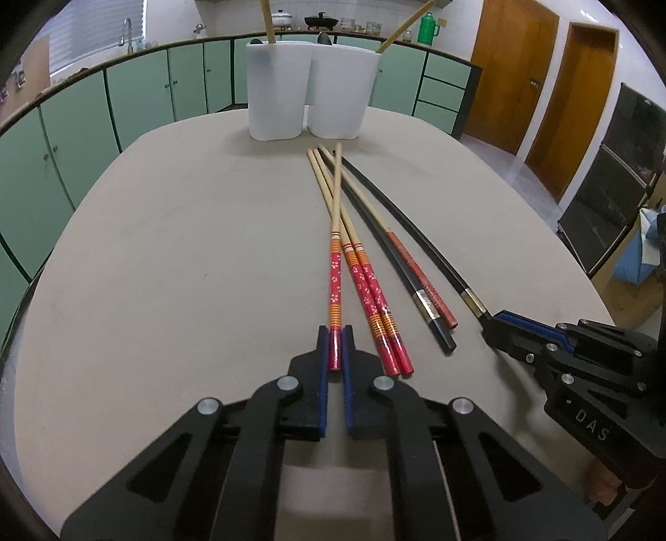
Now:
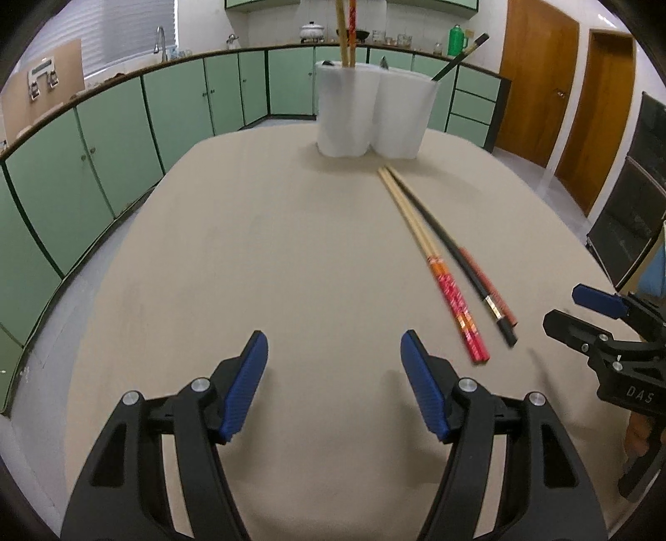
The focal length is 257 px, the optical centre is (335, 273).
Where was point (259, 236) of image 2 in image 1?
[167, 230]
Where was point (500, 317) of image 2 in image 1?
[434, 317]
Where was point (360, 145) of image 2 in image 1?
[293, 126]
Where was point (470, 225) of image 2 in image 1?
[408, 206]
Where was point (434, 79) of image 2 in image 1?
[377, 52]
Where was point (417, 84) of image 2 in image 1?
[356, 57]
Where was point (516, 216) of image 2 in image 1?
[469, 196]
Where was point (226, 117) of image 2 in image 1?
[188, 108]
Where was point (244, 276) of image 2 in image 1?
[145, 274]
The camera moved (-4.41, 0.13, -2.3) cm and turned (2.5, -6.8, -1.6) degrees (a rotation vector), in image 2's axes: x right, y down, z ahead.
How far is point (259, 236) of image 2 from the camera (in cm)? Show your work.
In image 1: (167, 230)
Lens distortion: too large to triangulate
Depth by eye ≈ 19.7 cm
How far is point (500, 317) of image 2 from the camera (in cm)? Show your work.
In image 1: (434, 317)
Lens distortion: too large to triangulate
Depth by eye ≈ 14.9 cm
